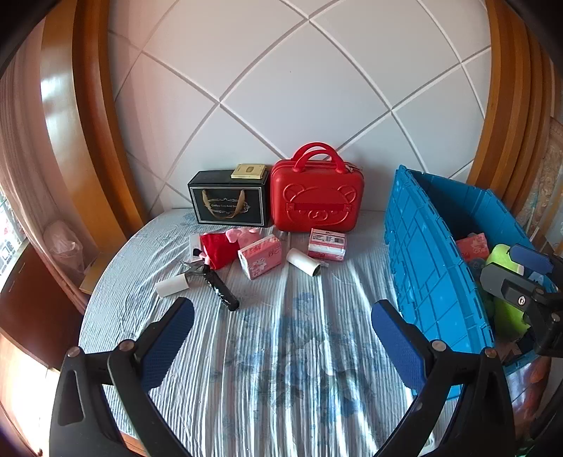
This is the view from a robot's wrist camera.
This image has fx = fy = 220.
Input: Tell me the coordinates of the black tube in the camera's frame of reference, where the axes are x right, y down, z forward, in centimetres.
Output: (-15.2, 14.1, 55.1)
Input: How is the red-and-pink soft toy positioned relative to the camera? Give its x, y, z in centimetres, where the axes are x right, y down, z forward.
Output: (-16.1, 2.5, 61.0)
